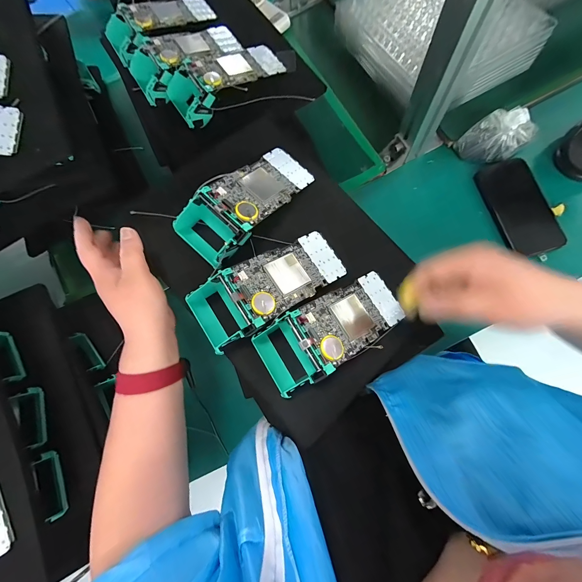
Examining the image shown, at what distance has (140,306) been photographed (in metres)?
0.262

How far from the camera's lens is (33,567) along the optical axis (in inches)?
9.73

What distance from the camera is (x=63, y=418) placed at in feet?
1.152

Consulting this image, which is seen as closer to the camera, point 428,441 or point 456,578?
point 456,578

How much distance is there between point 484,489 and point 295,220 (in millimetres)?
298

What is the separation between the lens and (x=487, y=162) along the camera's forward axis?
45.5 centimetres

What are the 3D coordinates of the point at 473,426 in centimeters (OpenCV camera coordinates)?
(15.2, 11.3, 22.6)

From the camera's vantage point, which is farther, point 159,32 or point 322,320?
point 159,32

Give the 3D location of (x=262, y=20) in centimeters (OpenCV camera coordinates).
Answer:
(-4.8, -44.8, 45.1)

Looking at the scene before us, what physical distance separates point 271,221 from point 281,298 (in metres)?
0.103

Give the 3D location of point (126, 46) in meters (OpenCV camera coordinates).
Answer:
(-0.260, -0.386, 0.430)

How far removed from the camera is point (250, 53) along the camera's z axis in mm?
415

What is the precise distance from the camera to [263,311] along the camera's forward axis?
10.77 inches

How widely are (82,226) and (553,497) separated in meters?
0.453

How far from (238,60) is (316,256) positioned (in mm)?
330

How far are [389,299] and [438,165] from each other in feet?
0.998

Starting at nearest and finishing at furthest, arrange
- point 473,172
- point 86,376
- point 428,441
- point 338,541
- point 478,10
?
point 338,541, point 428,441, point 478,10, point 86,376, point 473,172

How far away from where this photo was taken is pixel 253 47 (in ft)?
1.388

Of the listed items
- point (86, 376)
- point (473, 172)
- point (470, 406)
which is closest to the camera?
point (470, 406)

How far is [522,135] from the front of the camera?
424mm

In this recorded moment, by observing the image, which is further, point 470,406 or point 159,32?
point 159,32

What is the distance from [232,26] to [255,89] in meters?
0.154

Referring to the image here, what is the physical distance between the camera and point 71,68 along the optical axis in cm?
45.4
